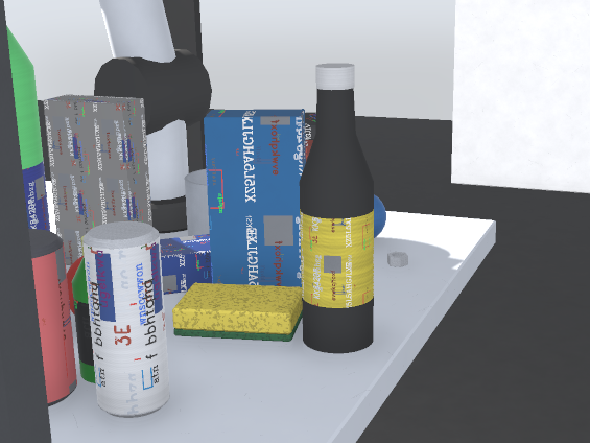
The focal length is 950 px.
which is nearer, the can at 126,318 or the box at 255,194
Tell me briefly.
The can.

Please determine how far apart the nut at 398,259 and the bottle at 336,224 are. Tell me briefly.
I'd say 24.5 centimeters.

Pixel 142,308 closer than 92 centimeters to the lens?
Yes.

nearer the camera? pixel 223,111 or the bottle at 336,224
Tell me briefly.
The bottle at 336,224, by the look of it.

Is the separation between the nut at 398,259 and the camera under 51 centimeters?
No.

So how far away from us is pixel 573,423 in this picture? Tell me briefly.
202.8 centimeters from the camera.

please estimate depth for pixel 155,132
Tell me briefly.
Approximately 110.5 centimeters.

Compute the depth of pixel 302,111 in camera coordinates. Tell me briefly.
I'd say 85.7 centimeters.

